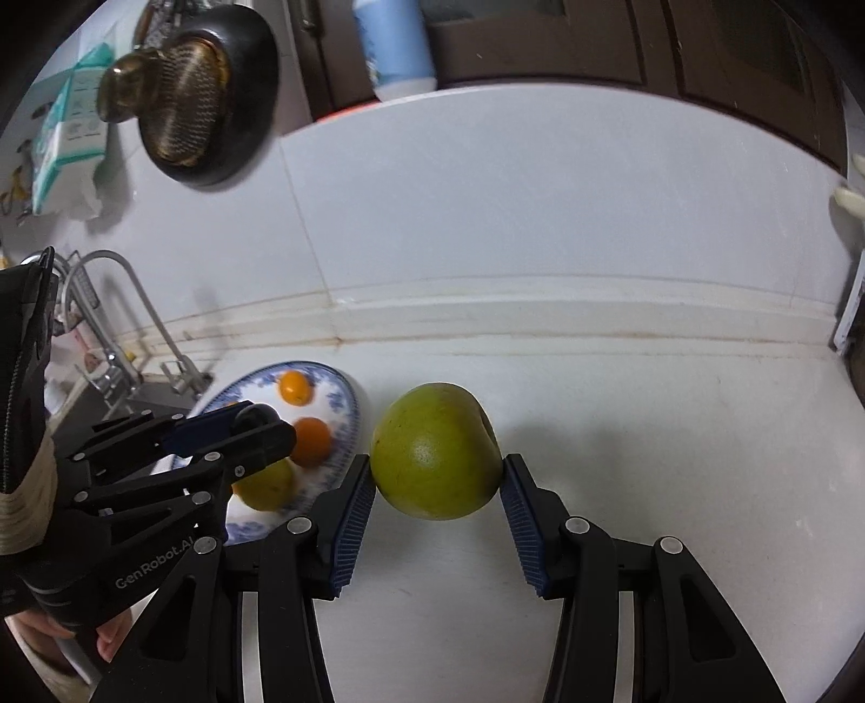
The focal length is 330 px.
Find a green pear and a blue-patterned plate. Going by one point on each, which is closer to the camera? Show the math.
Green pear: pixel (433, 457), depth ≈ 9.9 cm
Blue-patterned plate: pixel (334, 404), depth ≈ 29.8 cm
Depths: 9.9 < 29.8
Closer to the camera: green pear
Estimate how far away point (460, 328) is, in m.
0.352
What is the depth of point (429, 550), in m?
0.194
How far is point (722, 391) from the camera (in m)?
0.233
